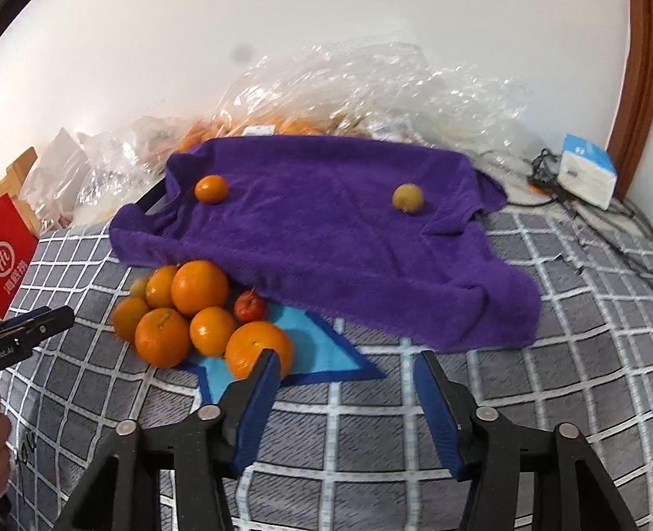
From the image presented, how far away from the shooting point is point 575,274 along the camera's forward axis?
184 mm

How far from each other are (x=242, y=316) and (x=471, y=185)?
216mm

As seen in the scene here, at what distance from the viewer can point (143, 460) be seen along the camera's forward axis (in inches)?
2.13

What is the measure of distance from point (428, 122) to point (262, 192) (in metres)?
0.227

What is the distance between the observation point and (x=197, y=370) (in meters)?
0.171

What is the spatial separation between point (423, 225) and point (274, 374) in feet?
0.625

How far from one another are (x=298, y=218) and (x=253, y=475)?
0.679 ft

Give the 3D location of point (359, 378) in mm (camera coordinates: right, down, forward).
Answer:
(19, 65, 161)

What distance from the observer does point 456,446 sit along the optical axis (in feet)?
0.203

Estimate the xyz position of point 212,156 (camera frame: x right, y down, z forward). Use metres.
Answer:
(-0.151, -0.144, 0.350)

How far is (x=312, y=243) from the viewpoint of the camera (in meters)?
0.237

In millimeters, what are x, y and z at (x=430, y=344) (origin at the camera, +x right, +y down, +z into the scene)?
(63, 48, 167)

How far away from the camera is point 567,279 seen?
185 mm

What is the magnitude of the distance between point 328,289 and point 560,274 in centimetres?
19.4

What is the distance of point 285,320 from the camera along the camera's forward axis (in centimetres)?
19.3

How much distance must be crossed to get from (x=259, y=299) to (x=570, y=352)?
0.719 ft

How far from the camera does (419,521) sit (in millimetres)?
97

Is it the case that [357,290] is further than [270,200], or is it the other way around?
[270,200]

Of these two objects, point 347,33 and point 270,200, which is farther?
point 347,33

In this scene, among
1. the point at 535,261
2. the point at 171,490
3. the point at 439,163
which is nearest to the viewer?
the point at 171,490

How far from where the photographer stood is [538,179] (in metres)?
0.309

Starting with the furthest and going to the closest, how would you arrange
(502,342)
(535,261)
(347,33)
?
(347,33) > (535,261) > (502,342)
